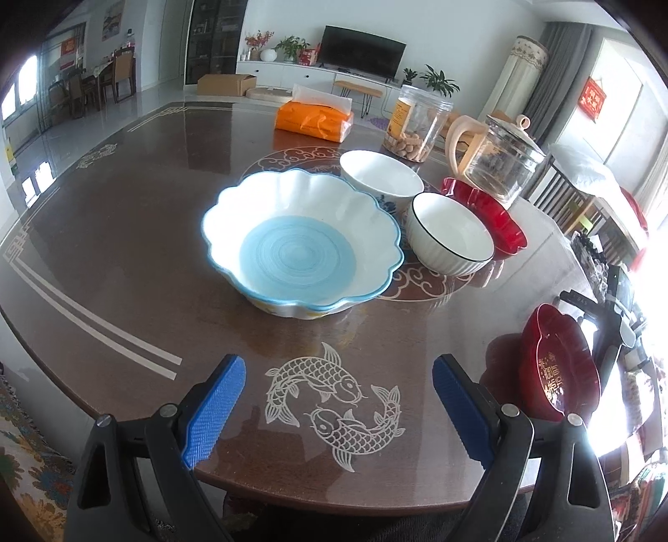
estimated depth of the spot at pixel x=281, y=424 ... 16.6cm
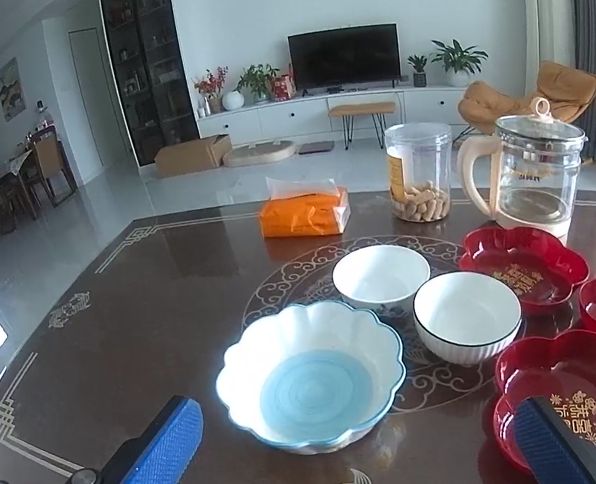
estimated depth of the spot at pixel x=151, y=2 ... 269.2cm
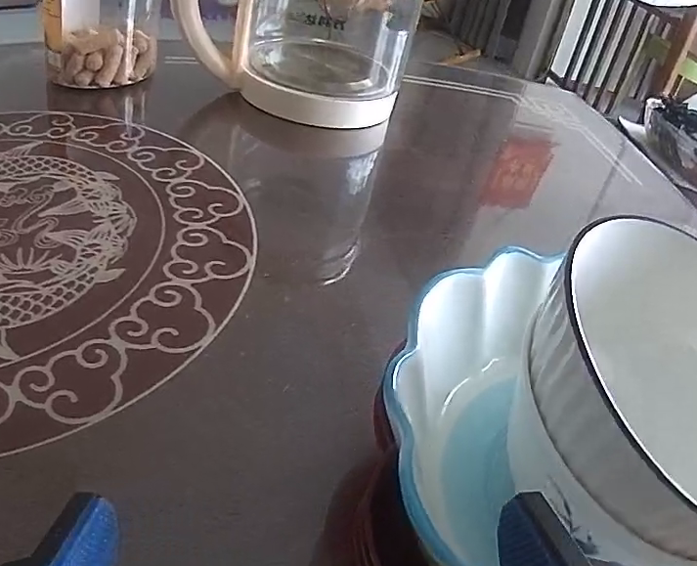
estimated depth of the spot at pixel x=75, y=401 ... 24.5cm
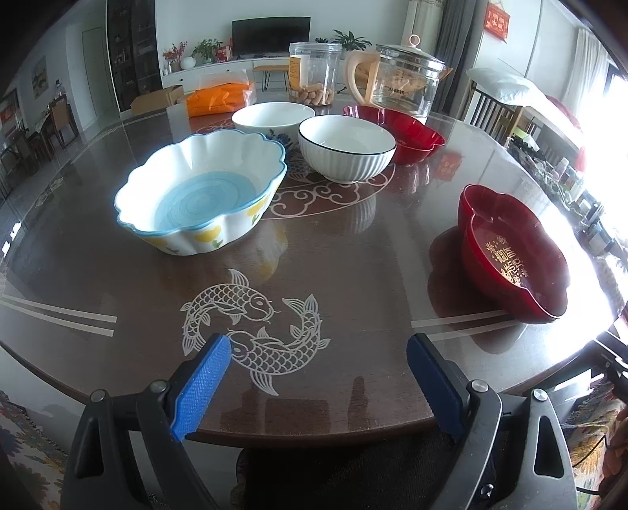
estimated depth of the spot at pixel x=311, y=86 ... 40.8cm
